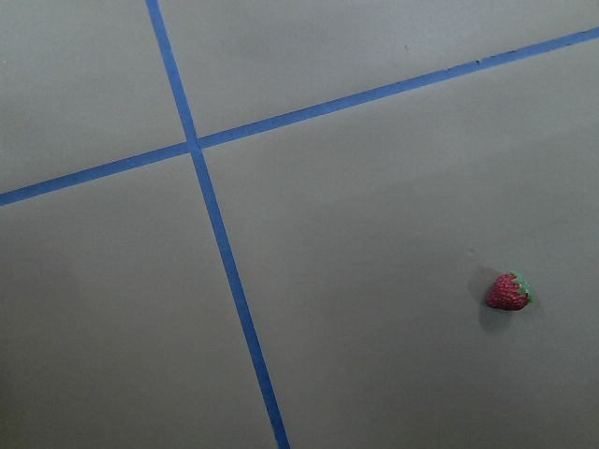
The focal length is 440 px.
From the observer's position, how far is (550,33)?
0.401 meters

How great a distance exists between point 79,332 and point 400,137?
1.057ft

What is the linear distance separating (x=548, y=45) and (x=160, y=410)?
1.555ft

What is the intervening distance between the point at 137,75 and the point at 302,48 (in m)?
0.147

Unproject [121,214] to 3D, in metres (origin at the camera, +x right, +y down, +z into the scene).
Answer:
(-0.152, -0.011, 0.370)

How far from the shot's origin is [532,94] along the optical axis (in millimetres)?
397

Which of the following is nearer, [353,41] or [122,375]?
[122,375]

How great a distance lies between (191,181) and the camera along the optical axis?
375 millimetres

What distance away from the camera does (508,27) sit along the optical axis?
399 mm

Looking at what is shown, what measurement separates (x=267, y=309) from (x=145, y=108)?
7.99 inches

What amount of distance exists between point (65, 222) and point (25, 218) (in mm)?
33

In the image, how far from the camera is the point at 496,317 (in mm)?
385

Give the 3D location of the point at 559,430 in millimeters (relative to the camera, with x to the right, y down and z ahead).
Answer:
(229, 181, 383)

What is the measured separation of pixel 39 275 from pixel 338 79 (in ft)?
1.004

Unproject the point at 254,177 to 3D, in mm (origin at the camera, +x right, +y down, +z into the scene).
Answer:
(-40, -43, 379)

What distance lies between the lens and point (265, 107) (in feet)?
1.254

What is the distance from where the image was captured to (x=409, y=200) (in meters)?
0.385

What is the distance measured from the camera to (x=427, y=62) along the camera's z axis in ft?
1.288

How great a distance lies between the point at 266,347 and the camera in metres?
0.372
